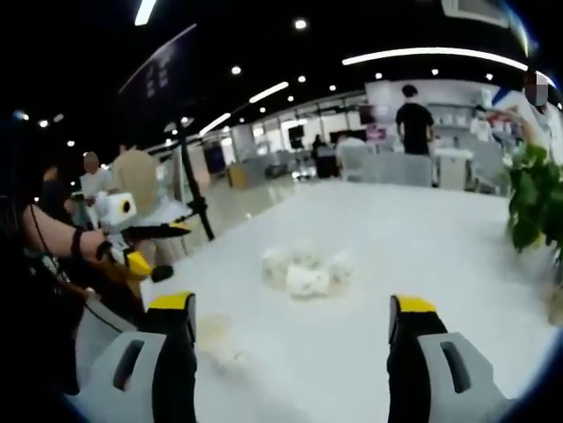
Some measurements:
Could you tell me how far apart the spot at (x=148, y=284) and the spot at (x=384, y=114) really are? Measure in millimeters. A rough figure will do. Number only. 3371
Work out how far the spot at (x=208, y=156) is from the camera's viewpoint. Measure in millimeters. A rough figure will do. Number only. 5287
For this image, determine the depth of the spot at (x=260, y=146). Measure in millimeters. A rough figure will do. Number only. 5432
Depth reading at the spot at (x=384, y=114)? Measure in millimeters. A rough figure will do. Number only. 2437
